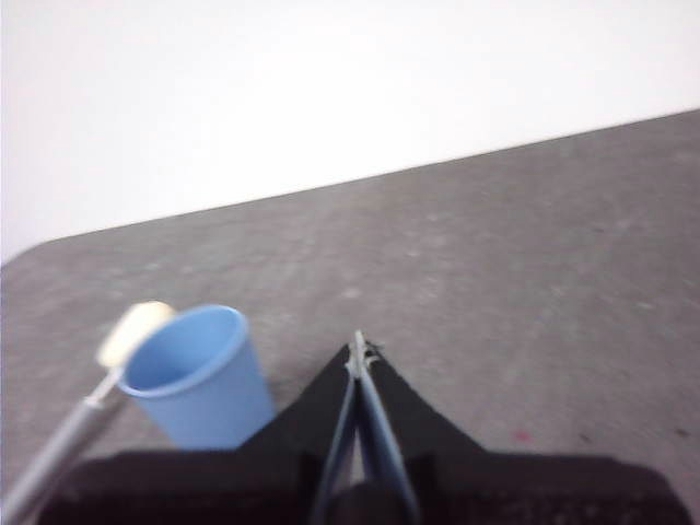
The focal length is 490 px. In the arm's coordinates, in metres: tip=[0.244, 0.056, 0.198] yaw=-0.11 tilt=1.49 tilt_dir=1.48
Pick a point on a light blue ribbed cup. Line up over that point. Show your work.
Light blue ribbed cup: pixel (220, 404)
Where the gripper would land: below the picture
Gap right in the picture ≈ -0.112 m
Gap up in the picture ≈ 0.122 m
Picture right, in the arm's axes = (cos(yaw), sin(yaw)) = (cos(-0.11), sin(-0.11)) = (0.994, -0.110)
Picture up, in the arm's axes = (-sin(yaw), cos(yaw)) = (0.110, 0.994)
Move = gap right × picture right + gap up × picture up = -0.112 × (0.994, -0.110) + 0.122 × (0.110, 0.994) = (-0.098, 0.134) m
Goal = tip + move = (0.244, 0.056) + (-0.098, 0.134) = (0.146, 0.190) m
Length of the move = √((-0.098)² + 0.134²) = 0.166 m
Lined up already (within 0.02 m)? 0.166 ≥ 0.02, so no
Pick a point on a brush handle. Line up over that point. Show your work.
Brush handle: pixel (79, 429)
Where the gripper would land: below the picture
Gap right in the picture ≈ -0.297 m
Gap up in the picture ≈ 0.219 m
Picture right, in the arm's axes = (cos(yaw), sin(yaw)) = (cos(-0.11), sin(-0.11)) = (0.994, -0.110)
Picture up, in the arm's axes = (-sin(yaw), cos(yaw)) = (0.110, 0.994)
Move = gap right × picture right + gap up × picture up = -0.297 × (0.994, -0.110) + 0.219 × (0.110, 0.994) = (-0.271, 0.250) m
Goal = tip + move = (0.244, 0.056) + (-0.271, 0.250) = (-0.027, 0.306) m
Length of the move = √((-0.271)² + 0.250²) = 0.369 m
Lined up already (within 0.02 m)? 0.369 ≥ 0.02, so no
